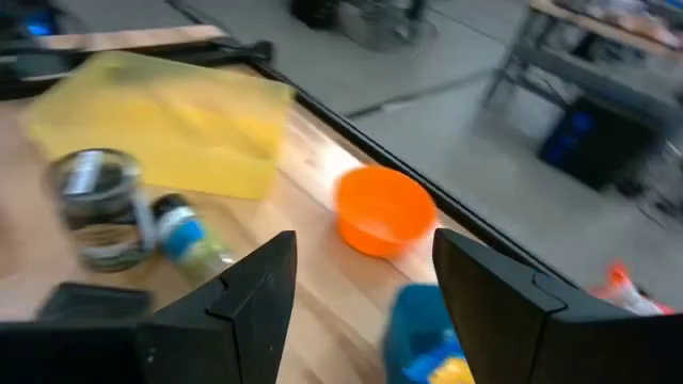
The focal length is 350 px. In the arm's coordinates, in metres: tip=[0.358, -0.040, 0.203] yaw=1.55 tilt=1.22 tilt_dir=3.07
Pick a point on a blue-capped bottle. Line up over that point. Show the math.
Blue-capped bottle: at (192, 240)
Going straight down, the gripper lands: below the image
Error right in the image ≈ -0.115 m
Error up in the image ≈ 0.128 m
Image right, in the arm's axes = (cos(yaw), sin(yaw)) = (cos(1.55), sin(1.55)) = (0.021, 1.000)
Image up, in the arm's axes = (-sin(yaw), cos(yaw)) = (-1.000, 0.021)
Move = error right × image right + error up × image up = -0.115 × (0.021, 1.000) + 0.128 × (-1.000, 0.021) = (-0.130, -0.112) m
Target = tip + move = (0.358, -0.040) + (-0.130, -0.112) = (0.228, -0.152) m
Distance to move = √((-0.130)² + (-0.112)²) = 0.172 m
Already lined up (within 0.02 m)? 0.172 ≥ 0.02, so no
